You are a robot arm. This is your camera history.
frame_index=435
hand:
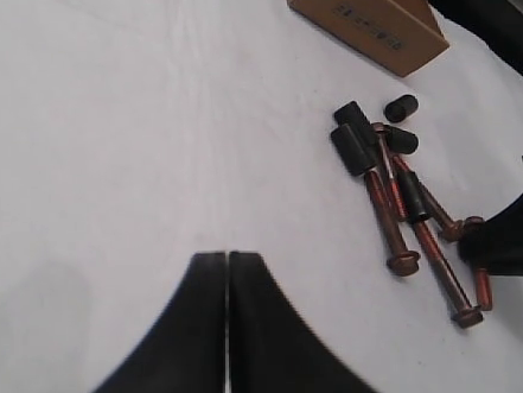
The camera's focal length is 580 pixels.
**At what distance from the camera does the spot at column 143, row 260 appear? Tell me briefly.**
Maybe 242 mm.

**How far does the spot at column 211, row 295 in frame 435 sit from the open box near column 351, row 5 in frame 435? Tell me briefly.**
394 mm

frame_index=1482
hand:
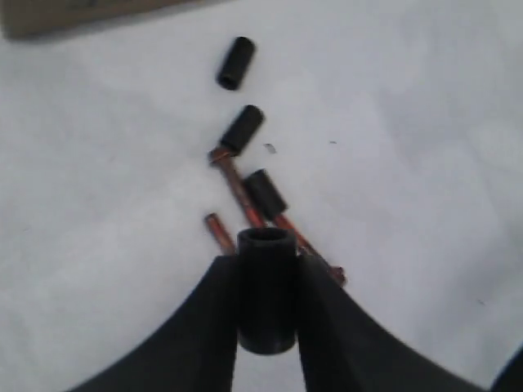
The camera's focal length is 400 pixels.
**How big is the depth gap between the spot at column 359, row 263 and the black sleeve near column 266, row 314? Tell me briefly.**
216 mm farther.

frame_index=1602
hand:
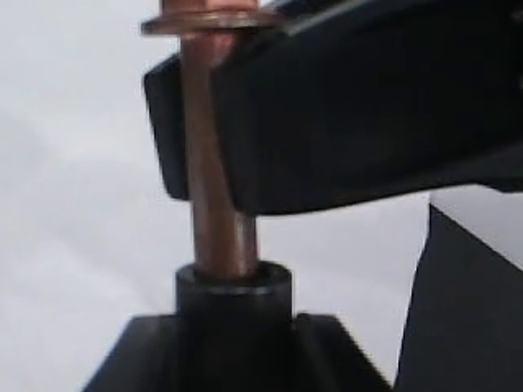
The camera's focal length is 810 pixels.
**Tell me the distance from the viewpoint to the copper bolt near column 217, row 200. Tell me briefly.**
Around 113 mm.

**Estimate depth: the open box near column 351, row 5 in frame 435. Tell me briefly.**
It's roughly 447 mm from the lens.

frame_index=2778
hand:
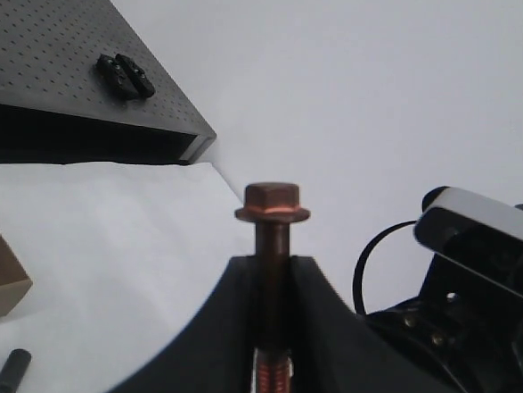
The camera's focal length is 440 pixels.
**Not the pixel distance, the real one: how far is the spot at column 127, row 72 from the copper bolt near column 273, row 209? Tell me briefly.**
That's roughly 746 mm.

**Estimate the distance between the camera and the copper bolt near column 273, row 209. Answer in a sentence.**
The copper bolt near column 273, row 209 sits about 105 mm away.

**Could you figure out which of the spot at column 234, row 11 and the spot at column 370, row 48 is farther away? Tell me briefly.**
The spot at column 234, row 11 is deeper.

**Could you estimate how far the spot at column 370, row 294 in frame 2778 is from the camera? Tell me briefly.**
I'd say 808 mm.

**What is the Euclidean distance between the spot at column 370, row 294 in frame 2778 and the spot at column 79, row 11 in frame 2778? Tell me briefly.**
Roughly 781 mm.

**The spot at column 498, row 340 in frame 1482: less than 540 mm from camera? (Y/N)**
Y

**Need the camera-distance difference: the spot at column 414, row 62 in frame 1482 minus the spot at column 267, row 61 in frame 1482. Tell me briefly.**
About 72 mm further away.

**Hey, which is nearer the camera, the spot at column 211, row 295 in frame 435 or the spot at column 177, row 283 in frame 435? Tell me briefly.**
The spot at column 211, row 295 in frame 435.

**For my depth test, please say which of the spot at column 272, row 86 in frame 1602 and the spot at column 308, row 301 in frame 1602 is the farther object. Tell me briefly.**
The spot at column 308, row 301 in frame 1602 is deeper.

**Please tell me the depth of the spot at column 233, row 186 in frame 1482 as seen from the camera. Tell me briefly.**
It's about 275 mm away.

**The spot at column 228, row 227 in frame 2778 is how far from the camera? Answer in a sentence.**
The camera is 812 mm from the spot at column 228, row 227 in frame 2778.

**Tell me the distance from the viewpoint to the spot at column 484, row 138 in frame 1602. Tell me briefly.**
131 mm or so.

